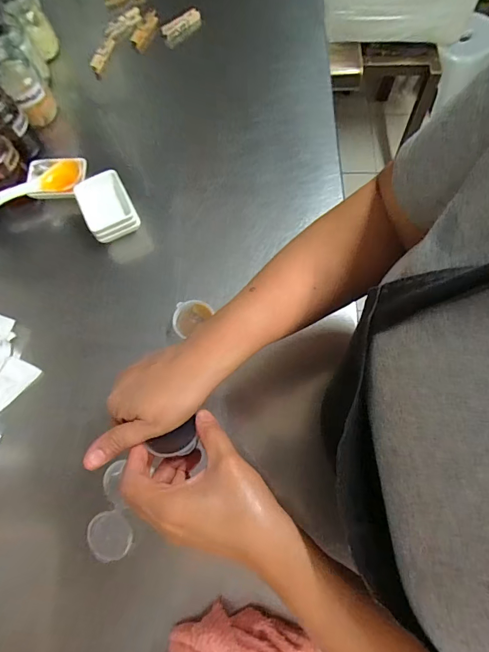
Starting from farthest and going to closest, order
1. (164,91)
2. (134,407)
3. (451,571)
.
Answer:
(164,91)
(134,407)
(451,571)

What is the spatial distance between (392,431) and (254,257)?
13.96 inches

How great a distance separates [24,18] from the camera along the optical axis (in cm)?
60.7

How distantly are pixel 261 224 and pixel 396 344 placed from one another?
0.37 metres

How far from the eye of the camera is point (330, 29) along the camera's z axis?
1182mm

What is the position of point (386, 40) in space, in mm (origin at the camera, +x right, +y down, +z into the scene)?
(431, -862, 1210)

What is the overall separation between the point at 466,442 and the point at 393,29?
141.0 cm

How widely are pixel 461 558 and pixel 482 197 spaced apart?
0.17m

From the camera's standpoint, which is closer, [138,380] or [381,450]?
[381,450]

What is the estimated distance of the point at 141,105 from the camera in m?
0.86

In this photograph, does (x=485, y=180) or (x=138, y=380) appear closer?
(x=485, y=180)

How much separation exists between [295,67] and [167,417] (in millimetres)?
616

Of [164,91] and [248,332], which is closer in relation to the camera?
[248,332]

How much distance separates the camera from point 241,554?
267 mm

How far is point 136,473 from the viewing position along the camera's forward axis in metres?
0.30

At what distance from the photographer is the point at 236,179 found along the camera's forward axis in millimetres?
579

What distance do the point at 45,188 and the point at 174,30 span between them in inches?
14.14

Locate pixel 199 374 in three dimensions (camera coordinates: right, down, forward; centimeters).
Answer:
(-3.7, 4.1, 31.9)

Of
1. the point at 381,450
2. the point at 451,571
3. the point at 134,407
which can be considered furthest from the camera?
the point at 134,407

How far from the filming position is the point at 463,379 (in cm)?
18.1

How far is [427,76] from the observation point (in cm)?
123.3

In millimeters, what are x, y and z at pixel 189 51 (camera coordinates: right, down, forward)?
(-95, -473, 703)

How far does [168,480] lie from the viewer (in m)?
0.33
